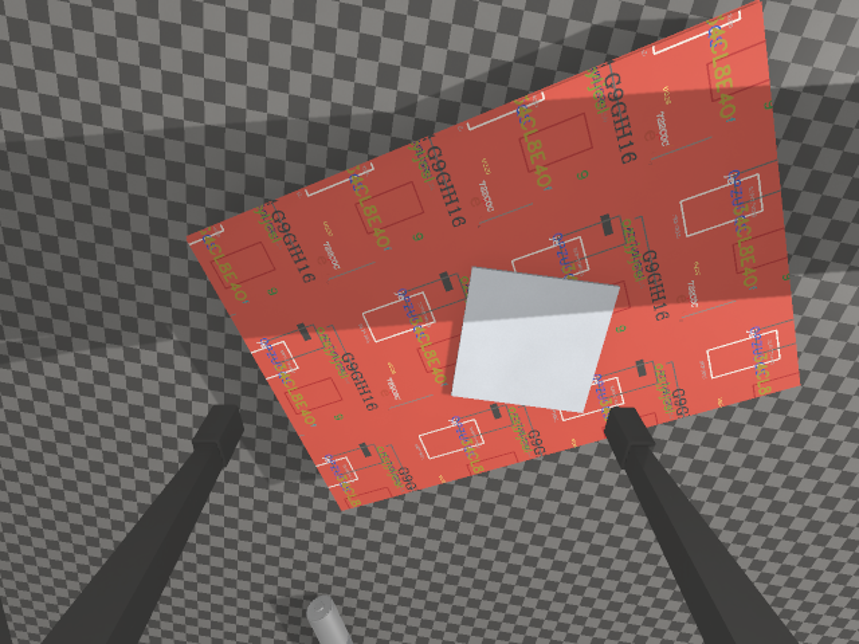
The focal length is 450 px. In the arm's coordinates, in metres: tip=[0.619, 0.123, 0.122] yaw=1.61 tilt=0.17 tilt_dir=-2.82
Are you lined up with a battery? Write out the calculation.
Battery: at (326, 621)
Going straight down, the gripper lands at: (433, 323)
Offset right in the picture ≈ -0.066 m
Offset up in the picture ≈ -0.213 m
Picture right, in the arm's axes = (cos(yaw), sin(yaw)) = (cos(1.61), sin(1.61)) = (-0.039, 0.999)
Picture up, in the arm's axes = (-sin(yaw), cos(yaw)) = (-0.999, -0.039)
Move = offset right × picture right + offset up × picture up = -0.066 × (-0.039, 0.999) + (-0.213) × (-0.999, -0.039) = (0.215, -0.058) m
New position = tip + move = (0.619, 0.123) + (0.215, -0.058) = (0.834, 0.065) m
Distance to move = √(0.215² + (-0.058)²) = 0.223 m
Lined up (within 0.02 m)? 0.223 ≥ 0.02, so no
